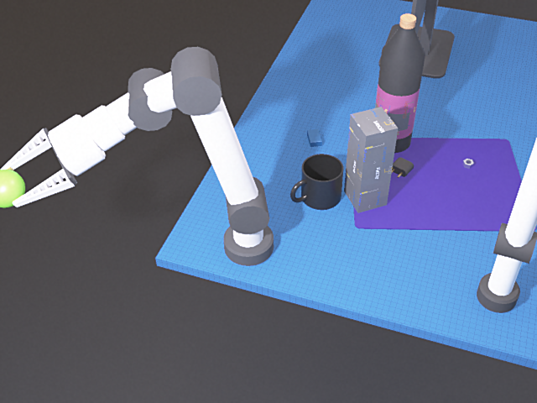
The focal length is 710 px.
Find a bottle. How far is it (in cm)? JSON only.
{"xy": [401, 79], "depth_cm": 143.6}
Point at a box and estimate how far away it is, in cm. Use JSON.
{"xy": [369, 159], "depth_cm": 134.7}
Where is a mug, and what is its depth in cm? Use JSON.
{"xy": [320, 190], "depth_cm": 141.8}
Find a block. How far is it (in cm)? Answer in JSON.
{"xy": [314, 138], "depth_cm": 159.7}
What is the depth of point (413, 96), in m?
1.475
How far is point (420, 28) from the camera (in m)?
1.925
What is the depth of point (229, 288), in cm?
234.2
